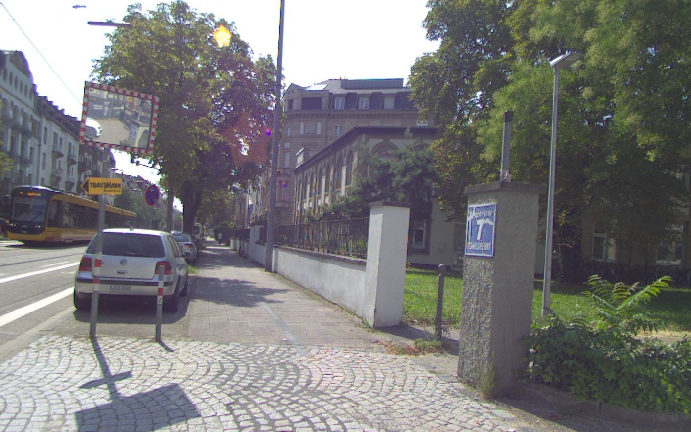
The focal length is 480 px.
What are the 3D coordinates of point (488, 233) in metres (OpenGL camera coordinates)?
(1.34, -0.16, -4.70)

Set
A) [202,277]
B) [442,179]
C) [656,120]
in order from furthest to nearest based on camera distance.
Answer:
[442,179]
[202,277]
[656,120]

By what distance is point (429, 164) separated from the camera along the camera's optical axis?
70.5 ft

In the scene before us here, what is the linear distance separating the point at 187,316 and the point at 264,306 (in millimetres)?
1618

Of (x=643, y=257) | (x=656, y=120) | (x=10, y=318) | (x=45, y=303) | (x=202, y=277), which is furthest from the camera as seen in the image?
(x=643, y=257)

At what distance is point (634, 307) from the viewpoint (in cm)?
1137

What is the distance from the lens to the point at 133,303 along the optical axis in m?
8.26

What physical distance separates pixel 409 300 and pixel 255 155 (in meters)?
22.7

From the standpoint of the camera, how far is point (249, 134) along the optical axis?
99.7 feet

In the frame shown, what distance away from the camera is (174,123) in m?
14.9

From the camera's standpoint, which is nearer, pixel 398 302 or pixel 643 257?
pixel 398 302

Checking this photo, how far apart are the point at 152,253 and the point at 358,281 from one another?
3.52 meters

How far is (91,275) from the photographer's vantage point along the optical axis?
6030mm

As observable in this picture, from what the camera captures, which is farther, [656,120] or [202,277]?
[202,277]

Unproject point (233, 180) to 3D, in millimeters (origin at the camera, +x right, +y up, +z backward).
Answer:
(-7062, 2177, -29971)

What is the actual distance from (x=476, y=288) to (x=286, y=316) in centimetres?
383

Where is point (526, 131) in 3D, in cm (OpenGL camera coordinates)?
(582, 261, -1639)

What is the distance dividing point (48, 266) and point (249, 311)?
9.54 metres

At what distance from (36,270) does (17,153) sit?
56078 millimetres

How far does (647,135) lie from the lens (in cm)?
942

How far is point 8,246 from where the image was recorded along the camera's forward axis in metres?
21.6

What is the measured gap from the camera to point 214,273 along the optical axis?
15466 millimetres
